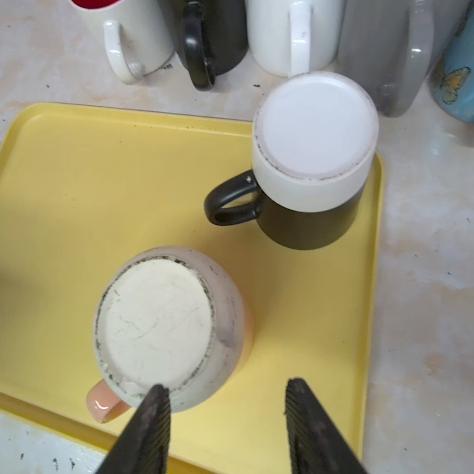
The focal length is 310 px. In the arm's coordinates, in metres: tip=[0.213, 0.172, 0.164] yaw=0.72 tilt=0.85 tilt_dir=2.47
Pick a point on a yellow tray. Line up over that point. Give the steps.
Yellow tray: pixel (103, 179)
Where the gripper would land: (262, 366)
Gap right in the picture ≈ -0.150 m
Gap up in the picture ≈ 0.161 m
Picture right, in the arm's axes = (cos(yaw), sin(yaw)) = (cos(0.72), sin(0.72)) = (0.752, 0.659)
Picture up, in the arm's axes = (-sin(yaw), cos(yaw)) = (-0.659, 0.752)
Move = gap right × picture right + gap up × picture up = -0.150 × (0.752, 0.659) + 0.161 × (-0.659, 0.752) = (-0.219, 0.022) m
Target = tip + move = (0.213, 0.172) + (-0.219, 0.022) = (-0.006, 0.194) m
Distance to move = √((-0.219)² + 0.022²) = 0.220 m
Already lined up (within 0.02 m)? 0.220 ≥ 0.02, so no
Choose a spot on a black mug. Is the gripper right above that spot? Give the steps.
Black mug: pixel (317, 122)
Where the gripper would land: (262, 366)
Gap right in the picture ≈ 0.044 m
Gap up in the picture ≈ 0.123 m
Picture right, in the arm's axes = (cos(yaw), sin(yaw)) = (cos(0.72), sin(0.72)) = (0.752, 0.659)
Picture up, in the arm's axes = (-sin(yaw), cos(yaw)) = (-0.659, 0.752)
Move = gap right × picture right + gap up × picture up = 0.044 × (0.752, 0.659) + 0.123 × (-0.659, 0.752) = (-0.048, 0.121) m
Target = tip + move = (0.213, 0.172) + (-0.048, 0.121) = (0.165, 0.293) m
Distance to move = √((-0.048)² + 0.121²) = 0.130 m
Lined up (within 0.02 m)? 0.130 ≥ 0.02, so no
